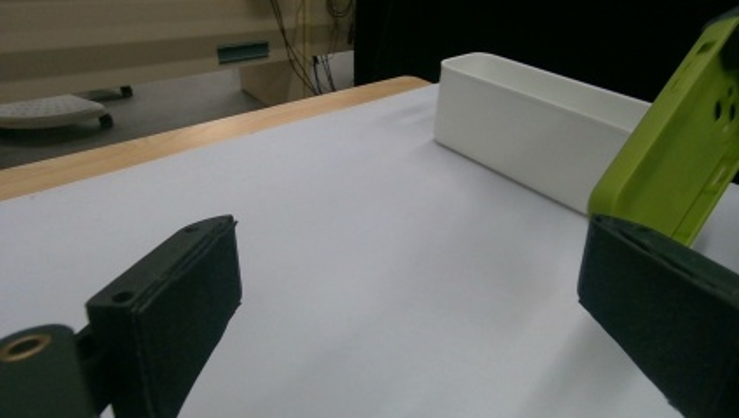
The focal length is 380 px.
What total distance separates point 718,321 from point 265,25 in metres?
1.655

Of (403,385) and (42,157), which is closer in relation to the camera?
(403,385)

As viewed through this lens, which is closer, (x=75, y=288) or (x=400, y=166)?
(x=75, y=288)

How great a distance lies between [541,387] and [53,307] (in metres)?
0.305

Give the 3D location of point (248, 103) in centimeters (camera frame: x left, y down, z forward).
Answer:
(62.4, -54.1, 193.7)

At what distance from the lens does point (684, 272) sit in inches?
2.67

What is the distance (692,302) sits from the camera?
6.5cm

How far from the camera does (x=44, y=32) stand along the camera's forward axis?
1.044 meters

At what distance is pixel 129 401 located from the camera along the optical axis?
2.38 inches

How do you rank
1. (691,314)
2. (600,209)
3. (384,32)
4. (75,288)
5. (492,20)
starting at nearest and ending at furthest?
1. (691,314)
2. (600,209)
3. (75,288)
4. (492,20)
5. (384,32)

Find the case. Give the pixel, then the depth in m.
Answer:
(689, 141), 0.204 m

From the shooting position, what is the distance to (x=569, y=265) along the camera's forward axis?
312 millimetres

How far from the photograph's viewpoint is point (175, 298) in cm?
6.7

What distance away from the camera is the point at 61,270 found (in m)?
0.259

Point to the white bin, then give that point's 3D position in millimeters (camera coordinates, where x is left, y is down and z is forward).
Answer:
[530, 122], at (-156, -84, 366)

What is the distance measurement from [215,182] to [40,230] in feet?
0.439

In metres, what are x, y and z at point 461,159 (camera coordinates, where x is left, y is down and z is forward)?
(-0.105, -0.058, 0.439)

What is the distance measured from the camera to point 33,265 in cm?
26.0

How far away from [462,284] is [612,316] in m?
0.203
